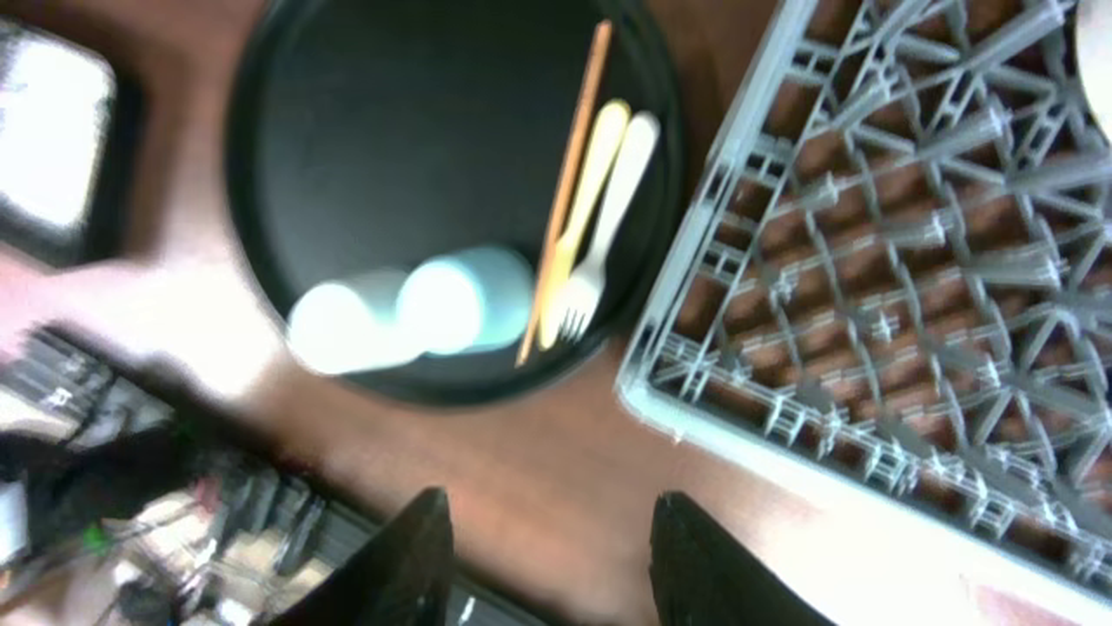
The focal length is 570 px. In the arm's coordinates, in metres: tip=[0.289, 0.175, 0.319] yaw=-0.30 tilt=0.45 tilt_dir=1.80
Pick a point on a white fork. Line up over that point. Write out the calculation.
White fork: at (581, 294)
Going straight down, the gripper lands at: (655, 347)
Error right in the picture ~ -0.052 m
Error up in the picture ~ 0.034 m
Picture right, in the arm's axes = (cos(yaw), sin(yaw)) = (cos(-0.30), sin(-0.30)) = (0.955, -0.296)
Picture up, in the arm's axes = (-sin(yaw), cos(yaw)) = (0.296, 0.955)
Move = error right * picture right + error up * picture up = -0.052 * (0.955, -0.296) + 0.034 * (0.296, 0.955) = (-0.040, 0.048) m
New position = tip + move = (0.289, 0.175) + (-0.040, 0.048) = (0.249, 0.223) m
Length of the move = sqrt((-0.040)**2 + 0.048**2) = 0.062 m
Lined up to begin with (within 0.02 m)? 0.062 >= 0.02, so no
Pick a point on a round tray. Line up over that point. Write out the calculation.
Round tray: at (400, 113)
Going straight down, the gripper lands at: (655, 347)
Error right in the picture ~ -0.194 m
Error up in the picture ~ 0.169 m
Picture right, in the arm's axes = (cos(yaw), sin(yaw)) = (cos(-0.30), sin(-0.30)) = (0.955, -0.296)
Picture up, in the arm's axes = (-sin(yaw), cos(yaw)) = (0.296, 0.955)
Move = error right * picture right + error up * picture up = -0.194 * (0.955, -0.296) + 0.169 * (0.296, 0.955) = (-0.135, 0.219) m
New position = tip + move = (0.289, 0.175) + (-0.135, 0.219) = (0.154, 0.394) m
Length of the move = sqrt((-0.135)**2 + 0.219**2) = 0.257 m
Lined up to begin with (within 0.02 m)? 0.257 >= 0.02, so no
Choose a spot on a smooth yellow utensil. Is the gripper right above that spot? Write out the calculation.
Smooth yellow utensil: at (612, 120)
Going straight down, the gripper lands at: (655, 347)
Error right in the picture ~ -0.031 m
Error up in the picture ~ 0.151 m
Picture right, in the arm's axes = (cos(yaw), sin(yaw)) = (cos(-0.30), sin(-0.30)) = (0.955, -0.296)
Picture up, in the arm's axes = (-sin(yaw), cos(yaw)) = (0.296, 0.955)
Move = error right * picture right + error up * picture up = -0.031 * (0.955, -0.296) + 0.151 * (0.296, 0.955) = (0.015, 0.153) m
New position = tip + move = (0.289, 0.175) + (0.015, 0.153) = (0.304, 0.328) m
Length of the move = sqrt(0.015**2 + 0.153**2) = 0.154 m
Lined up (within 0.02 m)? 0.154 >= 0.02, so no
